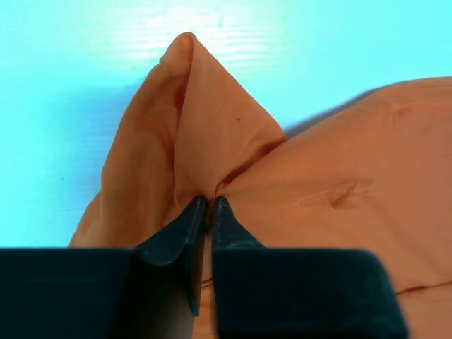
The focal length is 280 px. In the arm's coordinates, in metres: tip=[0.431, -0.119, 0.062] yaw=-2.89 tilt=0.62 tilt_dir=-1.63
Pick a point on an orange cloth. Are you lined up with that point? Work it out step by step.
Orange cloth: pixel (212, 141)
Going straight down, the gripper lands at: (204, 188)
Gap right in the image ~ 0.006 m
Gap up in the image ~ 0.028 m
Image right, in the arm's axes = (cos(yaw), sin(yaw)) = (cos(-2.89), sin(-2.89)) = (-0.969, -0.249)
Image up, in the arm's axes = (-sin(yaw), cos(yaw)) = (0.249, -0.969)
Move = gap right * image right + gap up * image up = 0.006 * (-0.969, -0.249) + 0.028 * (0.249, -0.969) = (0.001, -0.029) m
Target = tip + move = (0.431, -0.119) + (0.001, -0.029) = (0.432, -0.148) m
Length of the move = sqrt(0.001**2 + (-0.029)**2) = 0.029 m
Lined up (within 0.02 m)? 0.029 >= 0.02, so no
